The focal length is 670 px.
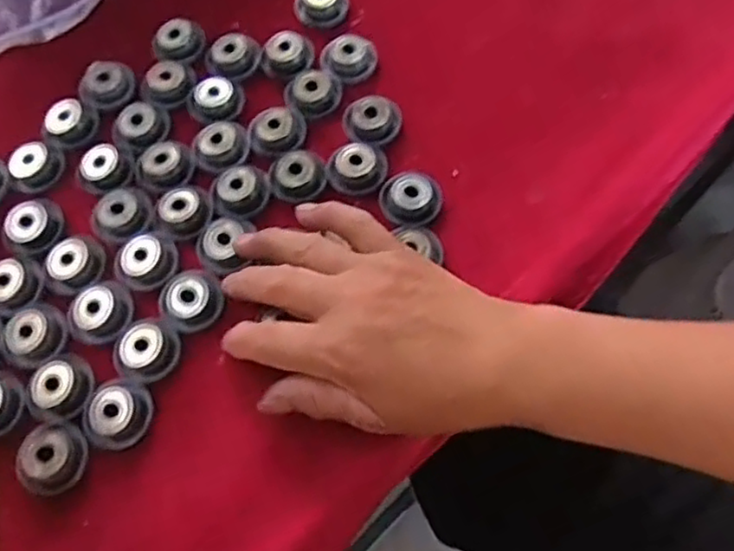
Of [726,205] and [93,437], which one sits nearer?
[93,437]

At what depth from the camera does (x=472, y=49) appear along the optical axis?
0.429 meters

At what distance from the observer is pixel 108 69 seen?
16.37 inches

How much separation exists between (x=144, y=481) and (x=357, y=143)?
21.2cm

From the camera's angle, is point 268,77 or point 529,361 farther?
point 268,77

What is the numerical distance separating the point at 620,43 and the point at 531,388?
0.239 metres

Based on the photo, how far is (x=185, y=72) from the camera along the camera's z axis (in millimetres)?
416

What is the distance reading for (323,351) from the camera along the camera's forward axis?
298 millimetres

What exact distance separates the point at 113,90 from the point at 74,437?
0.213m

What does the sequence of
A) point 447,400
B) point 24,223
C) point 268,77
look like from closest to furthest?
point 447,400
point 24,223
point 268,77

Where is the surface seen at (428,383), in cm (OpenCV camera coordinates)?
(2.7, 4.6, 29.0)

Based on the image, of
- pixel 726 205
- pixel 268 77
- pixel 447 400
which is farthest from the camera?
pixel 726 205

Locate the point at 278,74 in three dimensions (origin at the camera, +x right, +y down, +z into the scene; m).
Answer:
(-0.056, -0.126, 0.423)

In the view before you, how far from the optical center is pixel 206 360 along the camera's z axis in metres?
0.347

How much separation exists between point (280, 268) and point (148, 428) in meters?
0.104

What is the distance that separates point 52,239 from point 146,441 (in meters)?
0.133

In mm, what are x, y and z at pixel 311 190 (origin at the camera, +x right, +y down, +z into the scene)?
(-32, -49, 385)

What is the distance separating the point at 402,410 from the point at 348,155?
0.156 metres

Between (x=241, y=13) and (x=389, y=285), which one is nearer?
(x=389, y=285)

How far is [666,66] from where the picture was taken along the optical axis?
0.401m

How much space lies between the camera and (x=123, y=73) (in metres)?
0.419

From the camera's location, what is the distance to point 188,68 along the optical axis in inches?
16.46

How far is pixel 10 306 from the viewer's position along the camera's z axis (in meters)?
0.361
